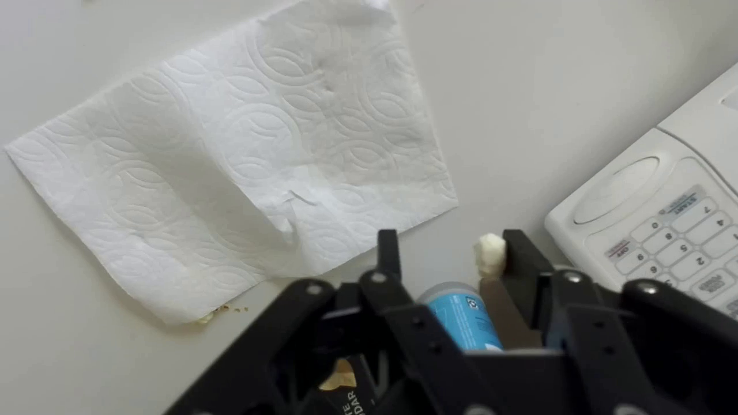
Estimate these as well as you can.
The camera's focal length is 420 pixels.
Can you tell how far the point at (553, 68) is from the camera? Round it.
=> In camera coordinates, the point at (553, 68) has a depth of 29 centimeters.
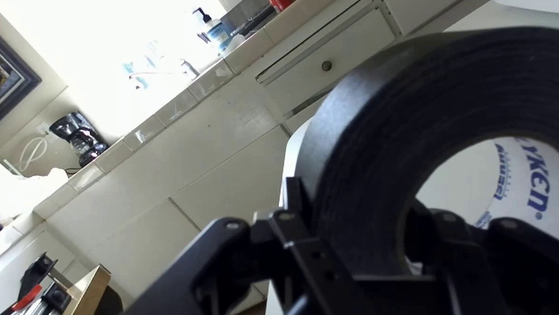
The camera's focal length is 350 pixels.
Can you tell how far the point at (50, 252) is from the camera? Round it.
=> In camera coordinates, the point at (50, 252) has a depth of 132 centimeters.
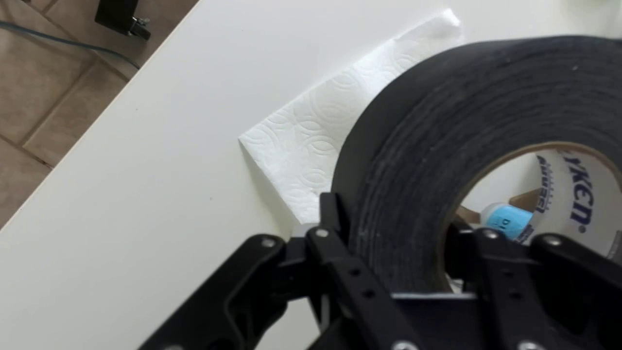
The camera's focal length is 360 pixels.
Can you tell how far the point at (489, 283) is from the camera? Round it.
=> In camera coordinates, the point at (489, 283) has a depth of 9 centimeters.
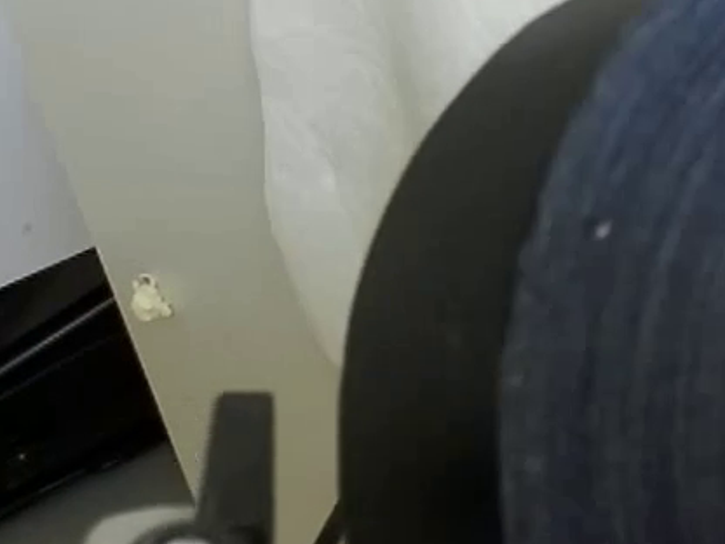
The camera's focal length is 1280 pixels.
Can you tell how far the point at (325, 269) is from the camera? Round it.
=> In camera coordinates, the point at (325, 269) has a depth of 48 centimeters.
